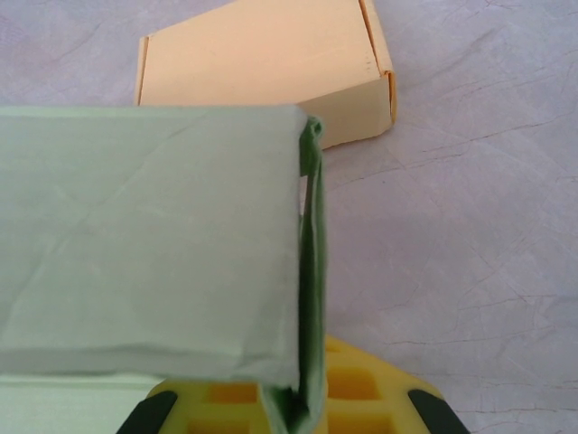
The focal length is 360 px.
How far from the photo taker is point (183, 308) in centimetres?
6.2

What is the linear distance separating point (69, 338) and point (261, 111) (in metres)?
0.061

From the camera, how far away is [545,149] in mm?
173

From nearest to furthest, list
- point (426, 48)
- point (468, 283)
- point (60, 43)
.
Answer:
point (468, 283)
point (426, 48)
point (60, 43)

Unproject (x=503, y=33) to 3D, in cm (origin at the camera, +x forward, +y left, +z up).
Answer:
(20.6, -12.8, 10.8)

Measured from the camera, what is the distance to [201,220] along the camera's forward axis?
7.0cm

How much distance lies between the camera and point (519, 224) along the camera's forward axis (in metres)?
0.164

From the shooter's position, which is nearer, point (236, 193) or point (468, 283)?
point (236, 193)

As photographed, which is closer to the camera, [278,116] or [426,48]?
[278,116]

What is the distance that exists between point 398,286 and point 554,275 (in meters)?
0.065

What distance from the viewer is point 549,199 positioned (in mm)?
164

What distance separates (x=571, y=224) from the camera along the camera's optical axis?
15.7 centimetres

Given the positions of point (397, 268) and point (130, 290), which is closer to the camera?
point (130, 290)

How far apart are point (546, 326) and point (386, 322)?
64mm

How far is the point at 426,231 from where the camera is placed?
0.176m

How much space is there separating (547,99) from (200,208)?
0.652 ft

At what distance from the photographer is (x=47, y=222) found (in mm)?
73

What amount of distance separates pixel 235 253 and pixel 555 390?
0.487 ft

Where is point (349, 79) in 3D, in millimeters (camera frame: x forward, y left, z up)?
(173, -31, 68)

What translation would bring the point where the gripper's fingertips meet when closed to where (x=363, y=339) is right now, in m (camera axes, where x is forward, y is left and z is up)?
(0.073, -0.035, -0.022)

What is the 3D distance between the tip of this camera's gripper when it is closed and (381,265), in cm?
9.7

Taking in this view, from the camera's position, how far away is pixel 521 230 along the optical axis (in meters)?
0.163

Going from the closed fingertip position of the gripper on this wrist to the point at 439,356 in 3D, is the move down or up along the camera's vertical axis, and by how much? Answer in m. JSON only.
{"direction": "down", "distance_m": 0.025}

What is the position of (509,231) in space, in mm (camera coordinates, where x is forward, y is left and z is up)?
(164, -105, -6)

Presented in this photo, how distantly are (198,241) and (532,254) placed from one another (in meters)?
0.157

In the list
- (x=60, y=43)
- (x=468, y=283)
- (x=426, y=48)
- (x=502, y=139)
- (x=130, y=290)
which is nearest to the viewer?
(x=130, y=290)

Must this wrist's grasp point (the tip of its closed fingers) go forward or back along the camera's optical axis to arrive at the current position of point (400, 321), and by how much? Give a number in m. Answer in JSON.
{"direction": "forward", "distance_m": 0.071}
